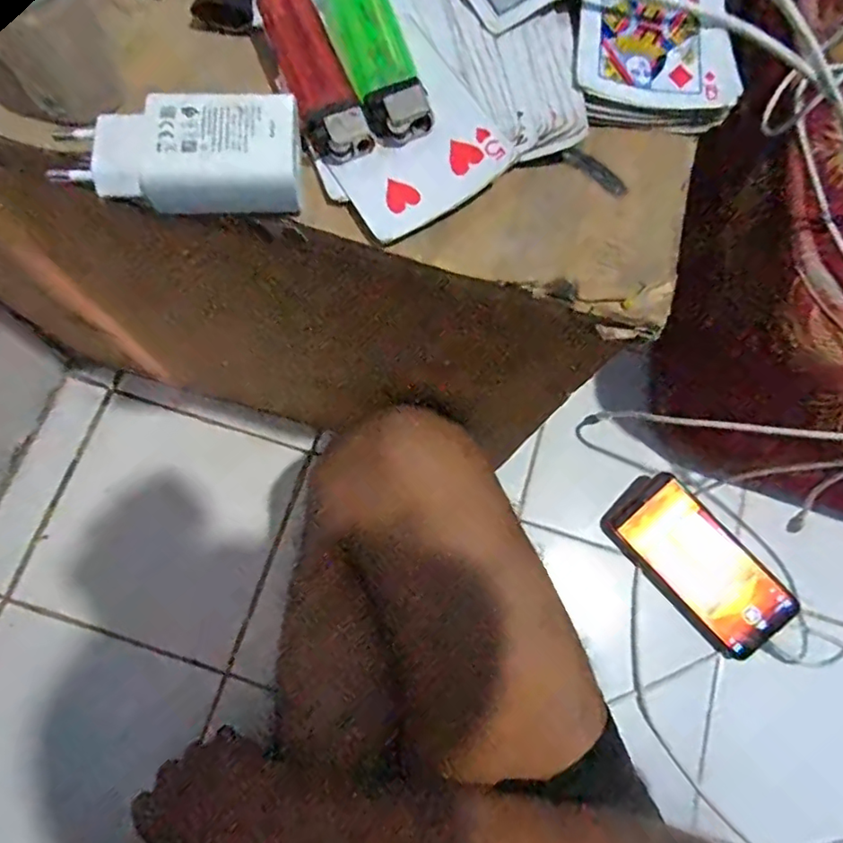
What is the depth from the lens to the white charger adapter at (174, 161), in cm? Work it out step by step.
Edges: (46, 172), (300, 172)
Real span parallel to the image plane: about 9.2 cm
Span in the image = 300 - 46 = 254 px
Focal length: about 570 px
Distance from the camera = focal length * real span / span in the image = 570 * 9.2 / 254 = 20.6 cm
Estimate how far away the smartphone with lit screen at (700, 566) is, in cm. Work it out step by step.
Edges: (623, 492), (770, 637)
Real span parallel to the image plane: about 18.6 cm
Span in the image = sqrt((770 - 623)^2 + (637 - 492)^2) = 206 px
Distance from the camera = focal length * real span / span in the image = 570 * 18.6 / 206 = 51.5 cm
